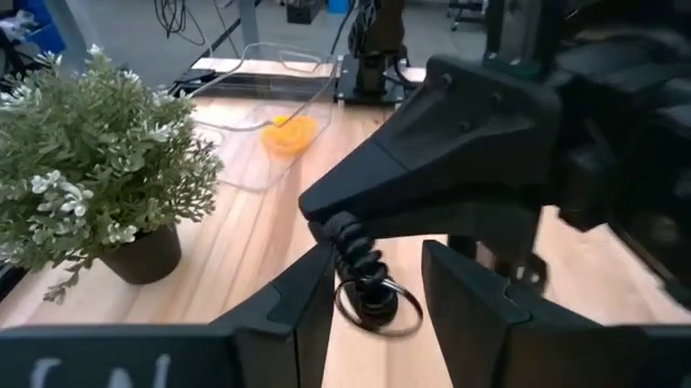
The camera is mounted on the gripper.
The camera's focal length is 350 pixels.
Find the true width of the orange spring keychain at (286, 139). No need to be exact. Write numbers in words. eighty-seven millimetres
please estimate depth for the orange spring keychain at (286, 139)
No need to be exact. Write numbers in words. five hundred seventy-five millimetres
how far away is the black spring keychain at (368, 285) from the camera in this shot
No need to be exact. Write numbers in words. one hundred two millimetres
